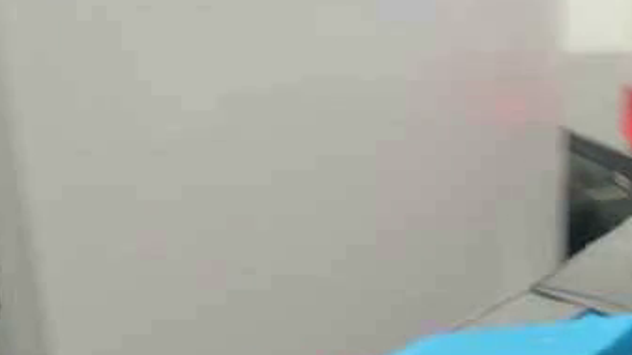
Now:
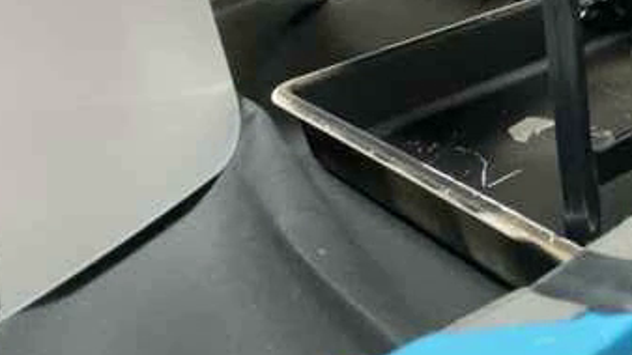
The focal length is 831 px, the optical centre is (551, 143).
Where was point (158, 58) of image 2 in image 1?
[515, 285]
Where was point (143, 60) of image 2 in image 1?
[505, 286]
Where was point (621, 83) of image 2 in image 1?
out of view
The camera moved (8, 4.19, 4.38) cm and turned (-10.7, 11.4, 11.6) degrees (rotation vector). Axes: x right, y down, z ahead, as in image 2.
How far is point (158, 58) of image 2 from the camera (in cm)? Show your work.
Match in image 1: (515, 285)
Lens distortion: small
Without the rotation = (515, 285) rotated by (10.7, -11.4, -11.6) degrees = (362, 152)
Parallax in x = 362 - 158 = 204 px
Pixels from centre = 362 - 551 = -189 px
Depth = (focal length · move right - pixels from centre · move ahead) / parallax = (831 · 8 - (-189) · 4.38) / 204 = (6648 - (-827.82)) / 204 = 7475.82 / 204 = 36.6 cm
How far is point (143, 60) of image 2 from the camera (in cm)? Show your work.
Match in image 1: (505, 286)
Lens distortion: too large to triangulate
Estimated depth ≈ 36.7 cm
